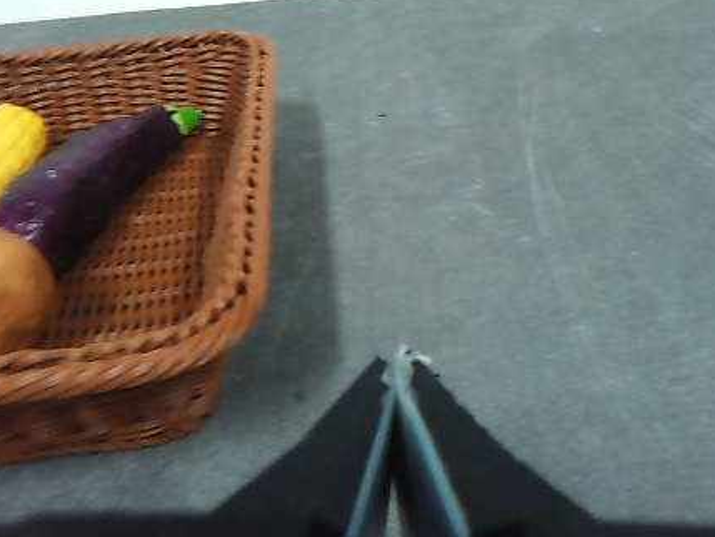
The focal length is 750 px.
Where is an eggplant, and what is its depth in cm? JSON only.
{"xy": [89, 180], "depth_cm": 33.8}
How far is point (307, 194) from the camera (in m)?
0.411
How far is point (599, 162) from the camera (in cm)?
42.5
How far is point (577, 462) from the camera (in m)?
0.258
